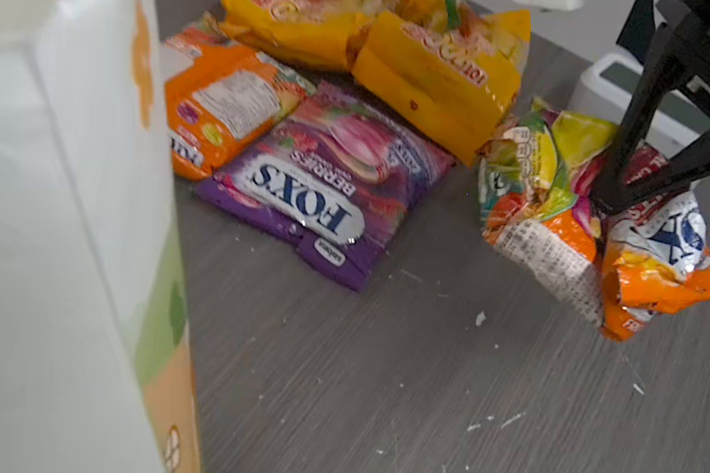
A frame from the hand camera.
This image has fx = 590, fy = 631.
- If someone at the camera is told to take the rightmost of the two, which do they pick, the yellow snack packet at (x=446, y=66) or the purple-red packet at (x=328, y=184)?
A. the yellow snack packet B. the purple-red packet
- A
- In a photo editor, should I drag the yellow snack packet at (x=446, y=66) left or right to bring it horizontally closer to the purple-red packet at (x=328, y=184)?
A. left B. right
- A
